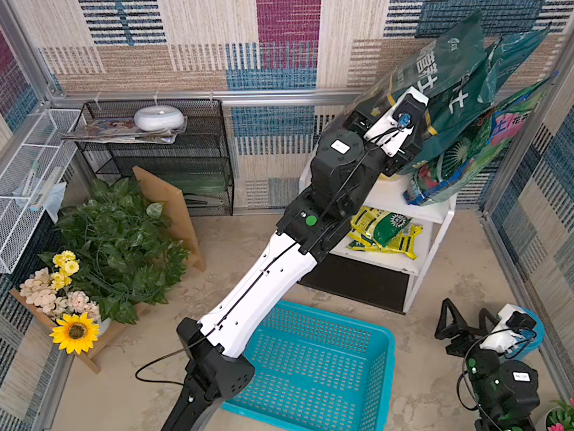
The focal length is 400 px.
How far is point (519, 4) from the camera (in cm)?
82.1
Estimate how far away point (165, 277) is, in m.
0.91
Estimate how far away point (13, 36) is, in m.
0.82
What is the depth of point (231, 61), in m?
0.90
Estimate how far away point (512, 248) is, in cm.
116.4
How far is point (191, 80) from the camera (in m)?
0.94
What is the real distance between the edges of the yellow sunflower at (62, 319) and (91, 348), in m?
0.07
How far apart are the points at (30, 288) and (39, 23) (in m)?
0.55
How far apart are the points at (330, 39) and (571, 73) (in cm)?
55.8
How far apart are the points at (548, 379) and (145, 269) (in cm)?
94.7
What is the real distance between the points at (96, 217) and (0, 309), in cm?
25.8
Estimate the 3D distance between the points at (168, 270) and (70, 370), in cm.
32.9
